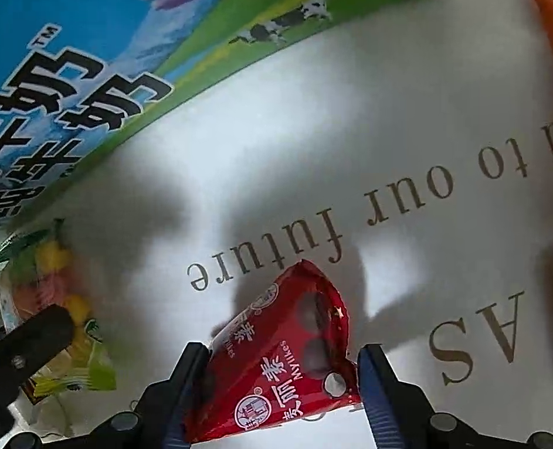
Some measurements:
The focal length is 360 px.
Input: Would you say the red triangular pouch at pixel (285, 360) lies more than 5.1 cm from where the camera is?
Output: yes
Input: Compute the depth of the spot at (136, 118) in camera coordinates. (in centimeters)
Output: Estimated at 14.2 cm.
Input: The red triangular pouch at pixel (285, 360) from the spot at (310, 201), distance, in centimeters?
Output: That's roughly 6.2 cm.
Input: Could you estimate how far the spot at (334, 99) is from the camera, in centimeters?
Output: 13.1 cm.
